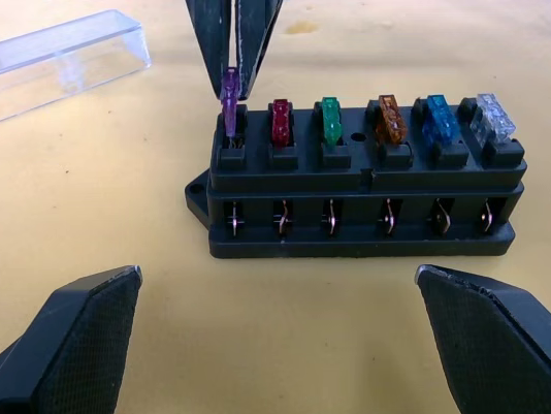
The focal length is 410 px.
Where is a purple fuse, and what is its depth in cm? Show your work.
Position in the image: (230, 80)
Edge pixels: (230, 67), (230, 137)
Apparent size = 137 − 67 = 70 px
True size ≈ 2.0 cm
Depth = focal length × true size / apparent size = 410 × 2.0 / 70 = 11.7 cm
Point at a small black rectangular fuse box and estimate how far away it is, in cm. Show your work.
Position in the image: (365, 195)
Edge pixels: (194, 180), (522, 175)
Apparent size = √((522 − 194)² + (180 − 175)²) = 328 px
True size ≈ 10.1 cm
Depth = focal length × true size / apparent size = 410 × 10.1 / 328 = 12.6 cm
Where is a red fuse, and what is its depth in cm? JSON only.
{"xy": [280, 105], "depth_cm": 12.6}
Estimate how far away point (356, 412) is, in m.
0.098
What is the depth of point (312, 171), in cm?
11.7
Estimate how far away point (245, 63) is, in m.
0.116
